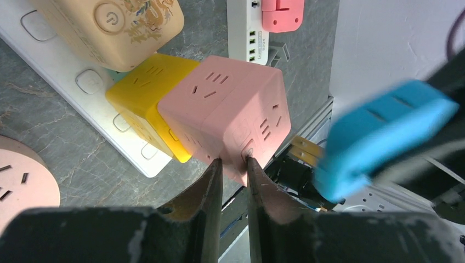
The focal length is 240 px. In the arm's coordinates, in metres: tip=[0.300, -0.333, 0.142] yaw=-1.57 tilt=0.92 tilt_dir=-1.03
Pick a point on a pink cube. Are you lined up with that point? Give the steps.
Pink cube: pixel (223, 109)
Spot straight below the gripper: (128, 110)
Offset right in the picture ≈ -0.006 m, after correcting for the viewing angle (in raw pixels, the point is right of the landing spot)
Offset up in the picture ≈ 0.037 m
Picture right, in the arm's axes = (cos(yaw), sin(yaw)) = (cos(-1.57), sin(-1.57)) = (0.001, -1.000)
Picture up, in the arm's axes = (-sin(yaw), cos(yaw)) = (1.000, 0.001)
Move = offset right * picture right + offset up * picture up = -0.006 * (0.001, -1.000) + 0.037 * (1.000, 0.001) = (0.037, 0.006) m
Goal = tip + move = (0.300, -0.333) + (0.037, 0.006) = (0.337, -0.327) m
Length of the move = sqrt(0.037^2 + 0.006^2) = 0.037 m
Lined up (within 0.02 m)? 0.037 >= 0.02, so no
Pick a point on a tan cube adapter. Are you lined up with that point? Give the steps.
Tan cube adapter: pixel (113, 31)
Spot straight below the gripper: (128, 110)
Offset right in the picture ≈ -0.037 m
Offset up in the picture ≈ 0.077 m
Picture right, in the arm's axes = (cos(yaw), sin(yaw)) = (cos(-1.57), sin(-1.57)) = (0.001, -1.000)
Picture up, in the arm's axes = (-sin(yaw), cos(yaw)) = (1.000, 0.001)
Move = offset right * picture right + offset up * picture up = -0.037 * (0.001, -1.000) + 0.077 * (1.000, 0.001) = (0.077, 0.037) m
Goal = tip + move = (0.300, -0.333) + (0.077, 0.037) = (0.377, -0.296) m
Length of the move = sqrt(0.077^2 + 0.037^2) = 0.085 m
Lined up (within 0.02 m)? 0.085 >= 0.02, so no
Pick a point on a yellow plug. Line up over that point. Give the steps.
Yellow plug: pixel (134, 95)
Spot straight below the gripper: (128, 110)
Offset right in the picture ≈ -0.020 m, after correcting for the viewing angle (in raw pixels, the point is right of the landing spot)
Offset up in the picture ≈ 0.034 m
Picture right, in the arm's axes = (cos(yaw), sin(yaw)) = (cos(-1.57), sin(-1.57)) = (0.001, -1.000)
Picture up, in the arm's axes = (-sin(yaw), cos(yaw)) = (1.000, 0.001)
Move = offset right * picture right + offset up * picture up = -0.020 * (0.001, -1.000) + 0.034 * (1.000, 0.001) = (0.034, 0.020) m
Goal = tip + move = (0.300, -0.333) + (0.034, 0.020) = (0.334, -0.313) m
Length of the move = sqrt(0.034^2 + 0.020^2) = 0.039 m
Lined up before moving (within 0.02 m)? 0.039 >= 0.02, so no
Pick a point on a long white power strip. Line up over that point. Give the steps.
Long white power strip: pixel (79, 79)
Spot straight below the gripper: (128, 110)
Offset right in the picture ≈ -0.042 m
Offset up in the picture ≈ 0.044 m
Picture right, in the arm's axes = (cos(yaw), sin(yaw)) = (cos(-1.57), sin(-1.57)) = (0.001, -1.000)
Picture up, in the arm's axes = (-sin(yaw), cos(yaw)) = (1.000, 0.001)
Move = offset right * picture right + offset up * picture up = -0.042 * (0.001, -1.000) + 0.044 * (1.000, 0.001) = (0.044, 0.042) m
Goal = tip + move = (0.300, -0.333) + (0.044, 0.042) = (0.344, -0.291) m
Length of the move = sqrt(0.044^2 + 0.042^2) = 0.061 m
Lined up before moving (within 0.02 m)? 0.061 >= 0.02, so no
